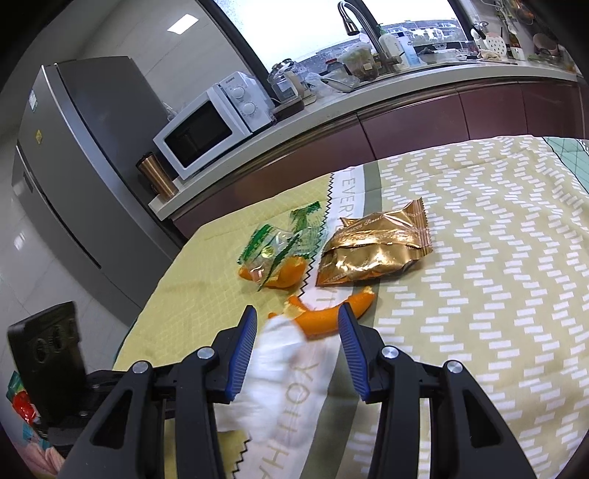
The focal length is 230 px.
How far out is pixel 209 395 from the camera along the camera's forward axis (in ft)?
0.209

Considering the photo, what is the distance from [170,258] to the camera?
29.66 inches

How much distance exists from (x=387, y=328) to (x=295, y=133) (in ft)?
1.820

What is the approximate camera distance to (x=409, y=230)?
0.167 meters

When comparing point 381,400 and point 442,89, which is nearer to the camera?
point 381,400

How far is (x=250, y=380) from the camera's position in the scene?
0.154 metres

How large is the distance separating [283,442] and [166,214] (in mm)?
814

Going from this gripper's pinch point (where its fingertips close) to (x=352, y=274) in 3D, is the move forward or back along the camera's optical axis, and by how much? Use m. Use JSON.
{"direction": "forward", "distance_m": 0.047}

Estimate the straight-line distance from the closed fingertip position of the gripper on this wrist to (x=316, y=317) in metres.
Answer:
0.037

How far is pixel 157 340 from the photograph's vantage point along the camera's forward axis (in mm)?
270

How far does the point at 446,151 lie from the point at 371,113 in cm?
36.4

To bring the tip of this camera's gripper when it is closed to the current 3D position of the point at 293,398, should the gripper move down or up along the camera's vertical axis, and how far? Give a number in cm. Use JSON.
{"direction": "down", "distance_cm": 6.4}

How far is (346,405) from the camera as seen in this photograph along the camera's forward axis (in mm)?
117

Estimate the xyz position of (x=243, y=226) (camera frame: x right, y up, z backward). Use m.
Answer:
(-0.089, 0.050, -0.378)

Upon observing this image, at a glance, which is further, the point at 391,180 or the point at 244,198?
the point at 244,198

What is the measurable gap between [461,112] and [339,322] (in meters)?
0.718

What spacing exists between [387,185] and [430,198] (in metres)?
0.065

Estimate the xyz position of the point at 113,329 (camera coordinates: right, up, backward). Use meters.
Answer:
(-1.226, -0.497, -1.089)

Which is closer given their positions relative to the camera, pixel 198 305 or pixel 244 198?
pixel 198 305

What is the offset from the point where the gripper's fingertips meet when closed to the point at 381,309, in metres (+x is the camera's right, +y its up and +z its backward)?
(0.062, -0.004, -0.026)

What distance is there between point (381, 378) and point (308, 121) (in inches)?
23.74

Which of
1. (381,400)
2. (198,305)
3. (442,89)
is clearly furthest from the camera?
(442,89)

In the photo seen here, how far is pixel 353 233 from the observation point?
0.188m

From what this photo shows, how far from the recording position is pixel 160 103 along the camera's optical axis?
2.836ft

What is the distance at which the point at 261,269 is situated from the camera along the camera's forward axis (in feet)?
0.681

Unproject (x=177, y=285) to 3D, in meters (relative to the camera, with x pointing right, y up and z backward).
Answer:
(-0.205, -0.053, -0.353)

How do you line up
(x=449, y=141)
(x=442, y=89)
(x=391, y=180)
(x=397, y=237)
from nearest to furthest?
(x=397, y=237), (x=391, y=180), (x=442, y=89), (x=449, y=141)
